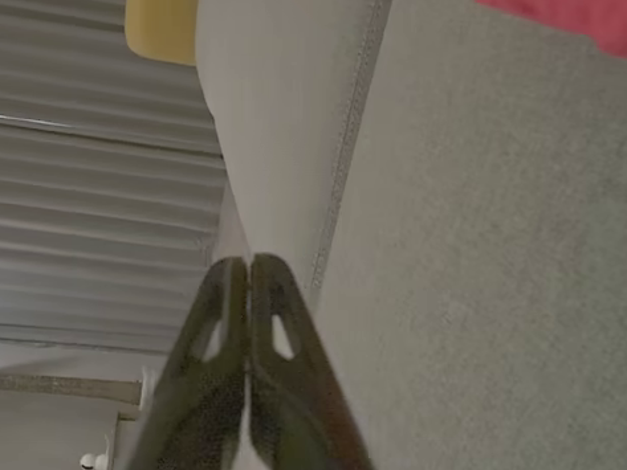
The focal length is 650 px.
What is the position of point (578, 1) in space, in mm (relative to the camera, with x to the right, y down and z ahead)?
(61, -54, 157)

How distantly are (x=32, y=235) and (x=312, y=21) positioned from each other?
367.5 cm

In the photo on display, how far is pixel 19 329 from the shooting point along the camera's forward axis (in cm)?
407.7

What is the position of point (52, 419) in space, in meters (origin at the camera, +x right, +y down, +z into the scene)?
(-1.422, 1.008, 3.444)

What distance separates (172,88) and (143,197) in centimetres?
69.9

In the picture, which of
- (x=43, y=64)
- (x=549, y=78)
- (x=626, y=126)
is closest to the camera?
(x=626, y=126)

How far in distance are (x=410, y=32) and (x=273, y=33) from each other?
1.605 feet

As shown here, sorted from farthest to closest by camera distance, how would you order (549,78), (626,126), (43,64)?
(43,64), (549,78), (626,126)

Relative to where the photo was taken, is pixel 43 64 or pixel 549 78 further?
pixel 43 64

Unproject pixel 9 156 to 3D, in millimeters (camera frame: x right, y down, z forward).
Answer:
(-1780, -459, 3666)

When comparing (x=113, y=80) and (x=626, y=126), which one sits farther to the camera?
(x=113, y=80)

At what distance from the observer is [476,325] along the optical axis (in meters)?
0.236

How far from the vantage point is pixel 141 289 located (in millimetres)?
4137

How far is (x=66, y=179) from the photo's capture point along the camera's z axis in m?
3.781

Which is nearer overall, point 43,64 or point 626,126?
point 626,126

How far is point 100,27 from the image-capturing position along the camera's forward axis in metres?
3.487

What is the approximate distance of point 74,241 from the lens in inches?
154.98

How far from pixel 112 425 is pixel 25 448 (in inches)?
17.78

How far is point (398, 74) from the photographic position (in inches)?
13.93

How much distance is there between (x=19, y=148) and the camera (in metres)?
3.658

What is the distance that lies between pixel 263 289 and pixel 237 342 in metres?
0.011

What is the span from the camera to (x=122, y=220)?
394.5 cm

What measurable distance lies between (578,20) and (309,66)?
0.494 m
